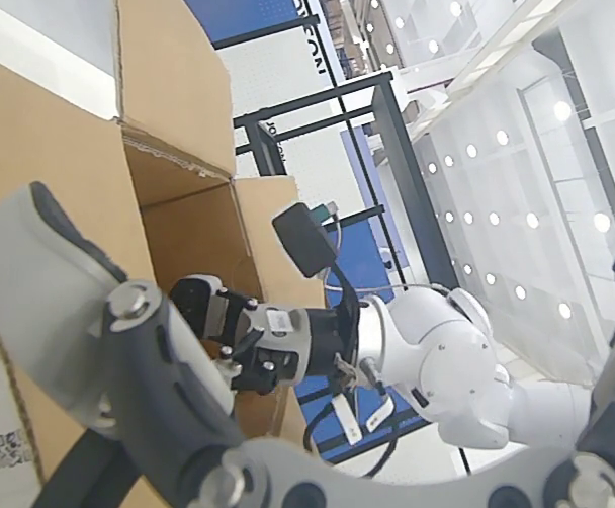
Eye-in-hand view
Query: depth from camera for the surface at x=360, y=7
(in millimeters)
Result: 5837 millimeters
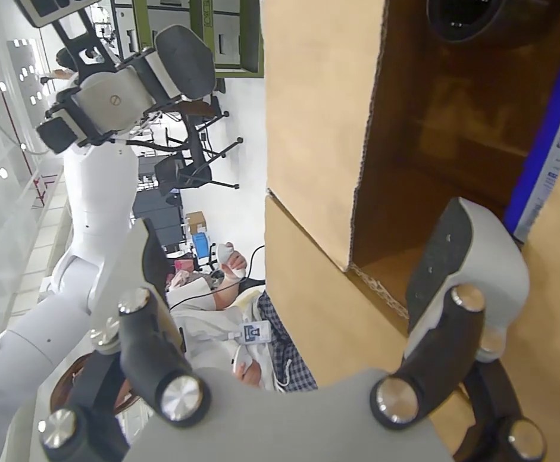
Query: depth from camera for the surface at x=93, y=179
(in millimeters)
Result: 384 millimeters
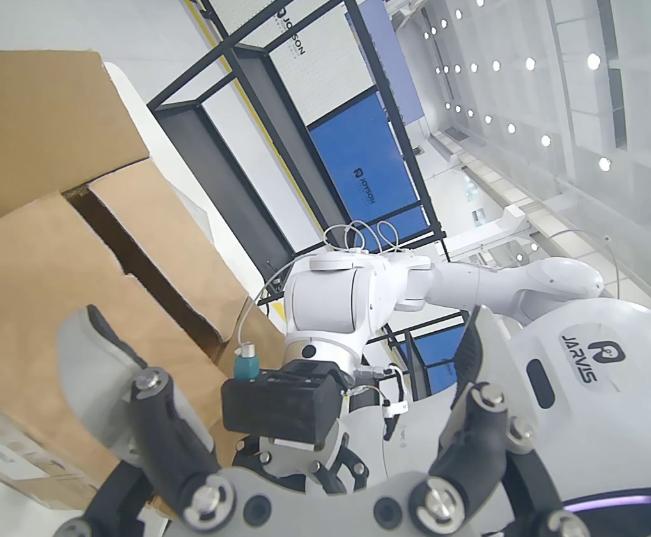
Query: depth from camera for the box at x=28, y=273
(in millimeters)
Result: 219 millimeters
